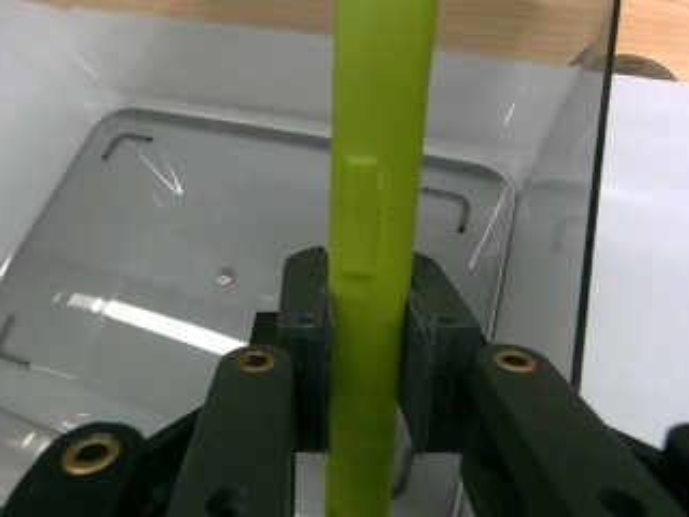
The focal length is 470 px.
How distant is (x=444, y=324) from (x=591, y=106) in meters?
0.08

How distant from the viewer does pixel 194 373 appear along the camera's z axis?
18.8cm

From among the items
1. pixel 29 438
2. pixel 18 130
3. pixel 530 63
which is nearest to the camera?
pixel 29 438

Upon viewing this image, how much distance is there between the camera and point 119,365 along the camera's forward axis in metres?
0.19

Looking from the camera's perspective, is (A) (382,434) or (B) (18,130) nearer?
(A) (382,434)

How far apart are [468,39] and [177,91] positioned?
6.35 inches

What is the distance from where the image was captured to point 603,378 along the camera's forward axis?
0.570 feet

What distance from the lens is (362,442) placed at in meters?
0.09

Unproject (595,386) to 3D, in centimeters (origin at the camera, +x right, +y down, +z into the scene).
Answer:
(9.0, 4.6, 17.3)

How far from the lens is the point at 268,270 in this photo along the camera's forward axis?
205mm

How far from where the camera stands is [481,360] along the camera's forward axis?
71 millimetres

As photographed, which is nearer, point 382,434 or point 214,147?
point 382,434

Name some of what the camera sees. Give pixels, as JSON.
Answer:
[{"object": "lime-green phone", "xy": [375, 216]}, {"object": "clear smoky plastic box", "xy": [52, 281]}]

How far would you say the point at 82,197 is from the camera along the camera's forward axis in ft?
0.77

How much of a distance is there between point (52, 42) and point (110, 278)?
131 millimetres

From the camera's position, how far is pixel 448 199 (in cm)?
21.1

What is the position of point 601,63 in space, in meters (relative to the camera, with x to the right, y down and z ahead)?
(0.060, -0.046, 0.113)

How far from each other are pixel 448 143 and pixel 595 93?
4.43 inches
